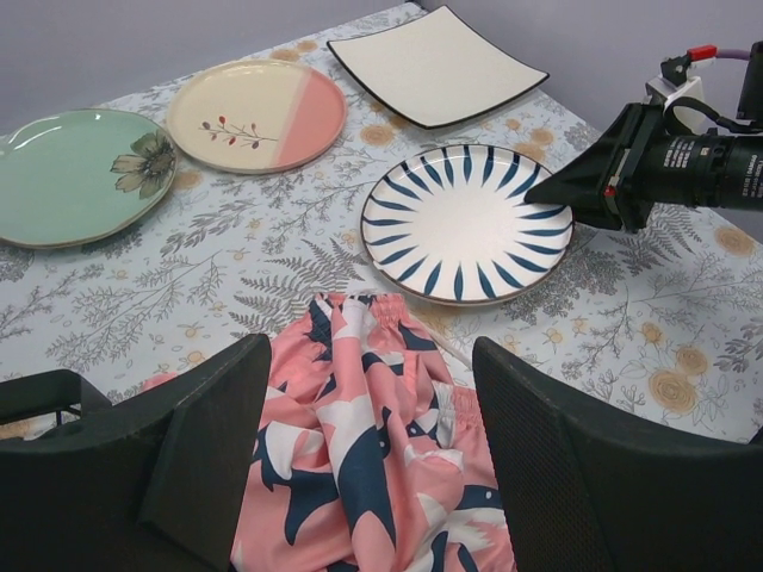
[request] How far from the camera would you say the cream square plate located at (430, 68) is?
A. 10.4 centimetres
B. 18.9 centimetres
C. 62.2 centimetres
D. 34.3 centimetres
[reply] C. 62.2 centimetres
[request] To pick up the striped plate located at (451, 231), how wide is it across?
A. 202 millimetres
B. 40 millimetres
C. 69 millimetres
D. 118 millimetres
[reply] A. 202 millimetres
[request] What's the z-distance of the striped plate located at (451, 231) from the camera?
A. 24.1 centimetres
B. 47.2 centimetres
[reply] B. 47.2 centimetres
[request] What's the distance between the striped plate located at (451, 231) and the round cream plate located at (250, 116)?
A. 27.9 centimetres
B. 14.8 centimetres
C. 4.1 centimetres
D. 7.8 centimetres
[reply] A. 27.9 centimetres
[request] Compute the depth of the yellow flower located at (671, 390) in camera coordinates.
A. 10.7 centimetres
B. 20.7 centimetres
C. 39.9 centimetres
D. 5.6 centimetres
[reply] C. 39.9 centimetres
